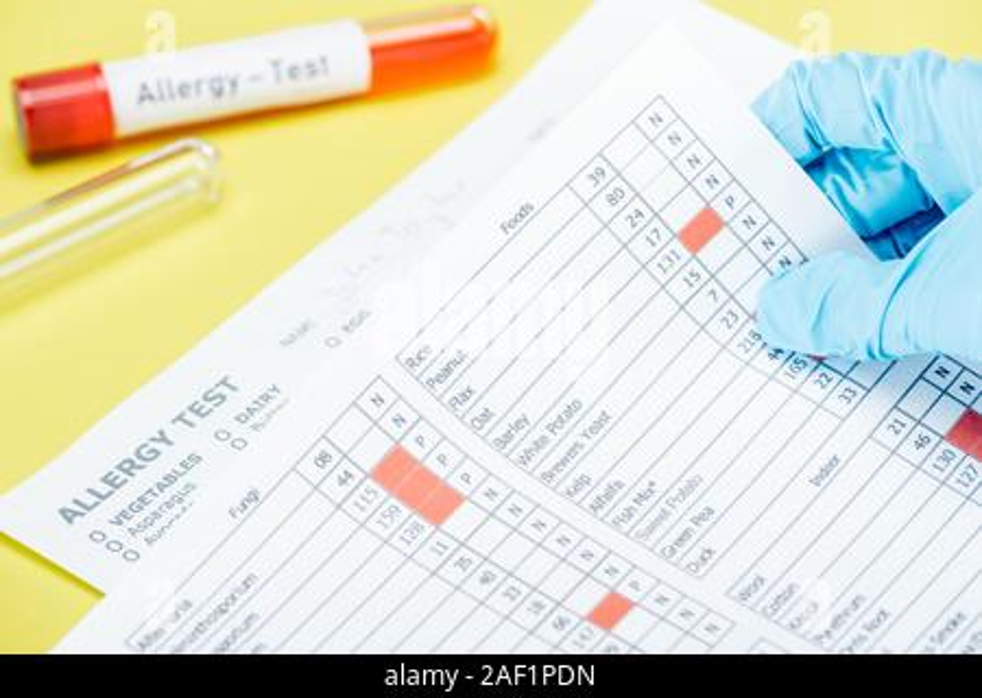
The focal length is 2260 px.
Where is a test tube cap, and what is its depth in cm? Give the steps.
Location: (64, 110)
Edges: (18, 118), (110, 101)
Span in pixels = √((110 − 18)² + (118 − 101)²) = 94 px
Real span ≈ 1.8 cm
Depth = focal length × real span / span in pixels = 2260 × 1.8 / 94 = 43.3 cm
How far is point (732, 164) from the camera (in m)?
0.399
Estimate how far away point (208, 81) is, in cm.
44.5
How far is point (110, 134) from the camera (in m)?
0.443
